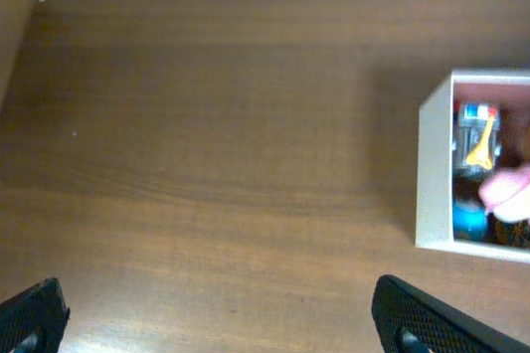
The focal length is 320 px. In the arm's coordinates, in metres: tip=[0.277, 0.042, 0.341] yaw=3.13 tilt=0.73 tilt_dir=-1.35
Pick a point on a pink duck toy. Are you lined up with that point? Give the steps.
Pink duck toy: pixel (510, 189)
Going straight down, the gripper lands at: (273, 270)
Offset right in the image ~ 0.250 m
Offset up in the image ~ 0.086 m
Image right, in the arm's axes = (cos(yaw), sin(yaw)) = (cos(3.13), sin(3.13)) = (-1.000, 0.012)
Image up, in the arm's axes = (-sin(yaw), cos(yaw)) = (-0.012, -1.000)
Move = offset right * image right + offset up * image up = 0.250 * (-1.000, 0.012) + 0.086 * (-0.012, -1.000) = (-0.251, -0.083) m
New position = tip + move = (0.277, 0.042) + (-0.251, -0.083) = (0.026, -0.041) m
Length of the move = sqrt((-0.251)**2 + (-0.083)**2) = 0.264 m
Lined up (within 0.02 m)? 0.264 >= 0.02, so no
